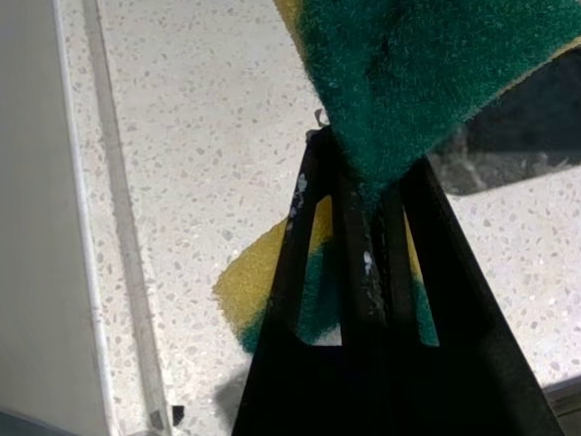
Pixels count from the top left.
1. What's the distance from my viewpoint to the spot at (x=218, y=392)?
The depth is 32.3 centimetres.
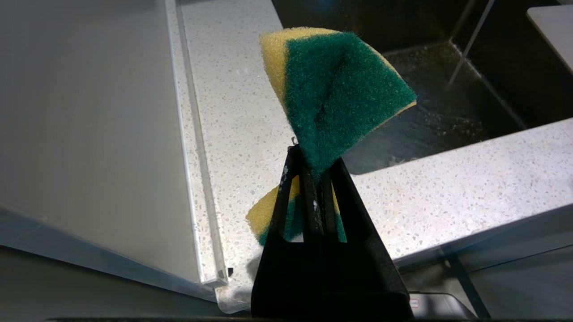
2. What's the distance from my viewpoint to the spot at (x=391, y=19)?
The depth is 71.6 centimetres.
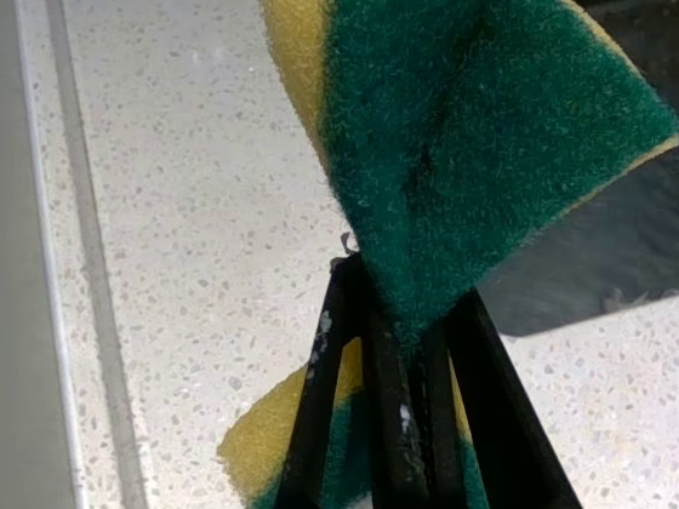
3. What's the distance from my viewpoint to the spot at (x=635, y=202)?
The depth is 64.8 centimetres.
